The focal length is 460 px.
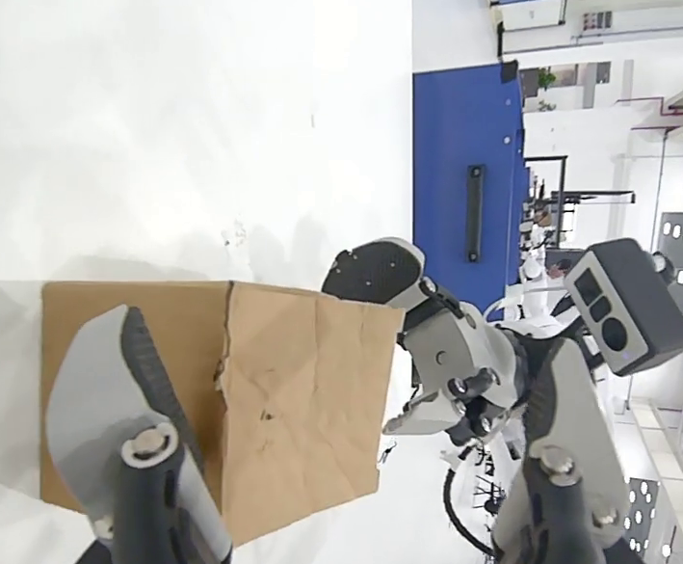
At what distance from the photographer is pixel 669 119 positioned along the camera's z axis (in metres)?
6.622

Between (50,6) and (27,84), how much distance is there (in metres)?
0.031

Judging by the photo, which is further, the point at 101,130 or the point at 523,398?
the point at 523,398

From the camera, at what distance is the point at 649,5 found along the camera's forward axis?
16.282 ft

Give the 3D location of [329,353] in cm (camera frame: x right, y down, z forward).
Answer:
(-0.4, 2.6, 16.8)

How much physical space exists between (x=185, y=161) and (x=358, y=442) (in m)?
0.158

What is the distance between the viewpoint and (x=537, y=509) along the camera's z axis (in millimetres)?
77

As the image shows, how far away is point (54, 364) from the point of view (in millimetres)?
161

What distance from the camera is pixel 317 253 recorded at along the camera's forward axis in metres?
0.375

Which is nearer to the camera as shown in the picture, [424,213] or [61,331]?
[61,331]

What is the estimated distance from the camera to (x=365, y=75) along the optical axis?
46.1cm

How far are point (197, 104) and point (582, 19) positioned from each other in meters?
6.546

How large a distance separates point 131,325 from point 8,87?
11.3cm

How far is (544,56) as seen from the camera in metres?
5.661

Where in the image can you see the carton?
(299, 399)

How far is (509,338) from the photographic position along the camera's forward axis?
0.312 meters

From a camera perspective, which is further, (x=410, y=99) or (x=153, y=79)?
(x=410, y=99)

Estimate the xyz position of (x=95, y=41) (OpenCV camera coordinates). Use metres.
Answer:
(-0.095, -0.093, 0.188)
